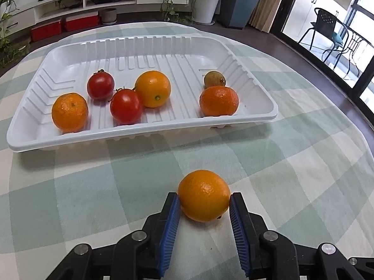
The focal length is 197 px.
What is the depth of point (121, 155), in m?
0.16
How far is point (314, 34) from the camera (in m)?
2.20
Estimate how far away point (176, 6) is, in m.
1.67
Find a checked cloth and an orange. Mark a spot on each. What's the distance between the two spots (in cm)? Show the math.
Checked cloth: pixel (51, 199), depth ~ 12.1 cm
Orange: pixel (204, 195), depth ~ 11.7 cm
Gap in the image plane ~ 12.5 cm
Depth gap = 12.1 - 11.7 = 0.4 cm
Total distance = sqrt(gap in the image plane**2 + depth gap**2) = sqrt(12.5**2 + 0.4**2) = 12.5 cm
